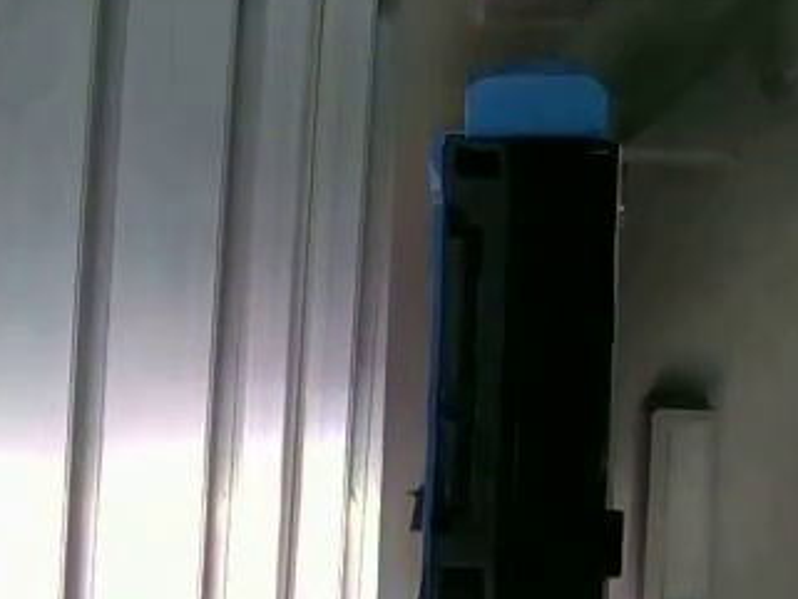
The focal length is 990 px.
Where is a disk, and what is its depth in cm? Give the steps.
Location: (525, 366)
Opposite edges: (423, 462), (604, 472)
Apparent size = √((604 − 423)² + (472 − 462)²) = 181 px
Physical size ≈ 2.3 cm
Depth = focal length × physical size / apparent size = 990 × 2.3 / 181 = 12.6 cm
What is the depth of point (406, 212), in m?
0.274
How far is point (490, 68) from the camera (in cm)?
27.1
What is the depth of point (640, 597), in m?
0.263
